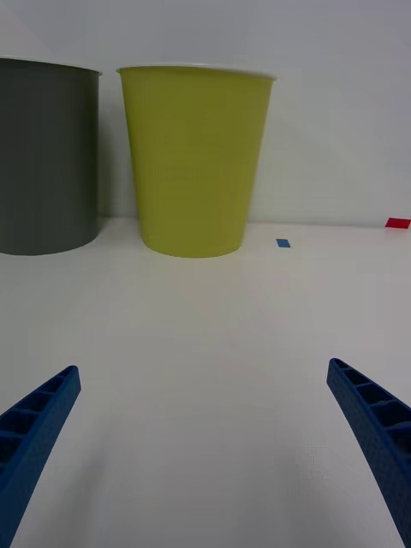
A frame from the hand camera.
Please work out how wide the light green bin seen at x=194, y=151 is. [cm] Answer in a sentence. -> The light green bin seen at x=194, y=151 is roughly 16.5 centimeters across.
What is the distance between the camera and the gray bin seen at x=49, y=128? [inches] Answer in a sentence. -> The gray bin seen at x=49, y=128 lies at roughly 15.3 inches from the camera.
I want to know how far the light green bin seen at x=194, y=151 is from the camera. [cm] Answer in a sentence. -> In this image, the depth of the light green bin seen at x=194, y=151 is roughly 39.7 centimeters.
